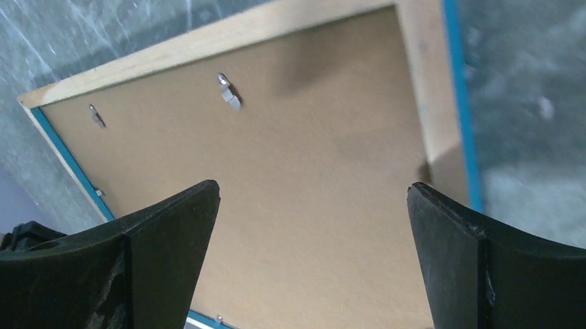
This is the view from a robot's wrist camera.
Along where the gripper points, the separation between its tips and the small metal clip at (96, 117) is 12.6cm.
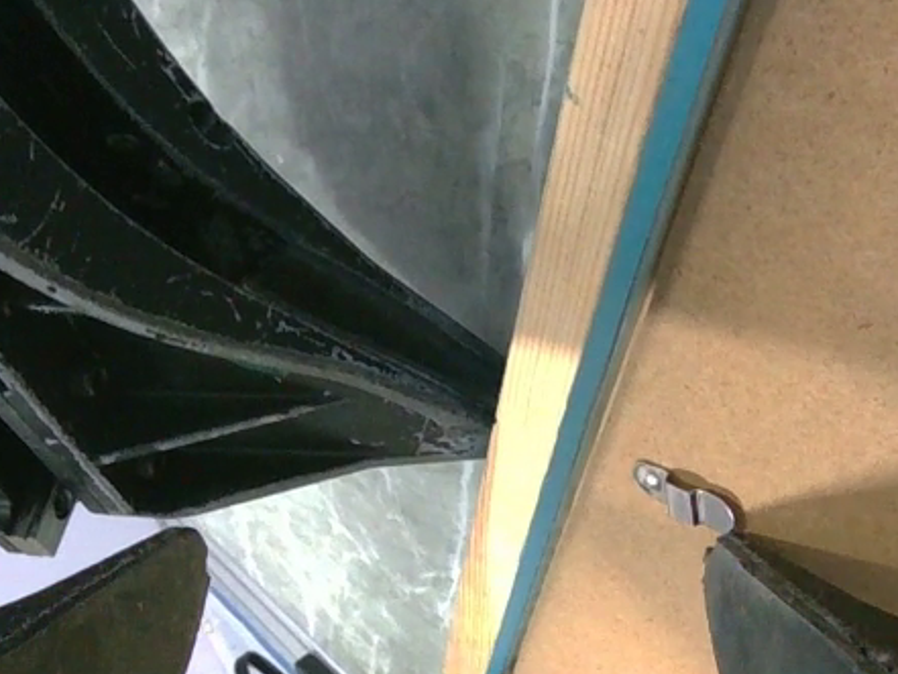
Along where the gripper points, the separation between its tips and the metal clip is 0.6cm.
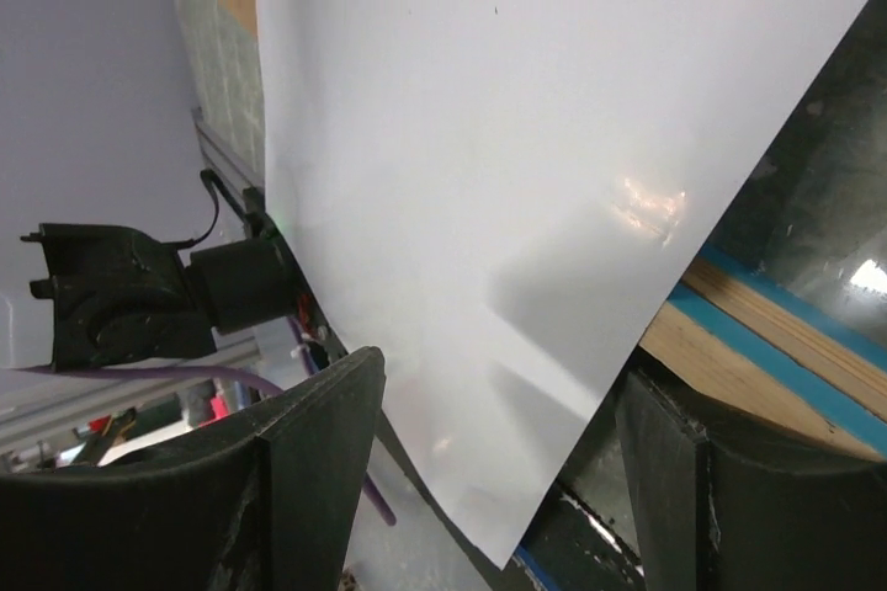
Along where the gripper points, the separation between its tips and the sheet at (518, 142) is 4.7cm.
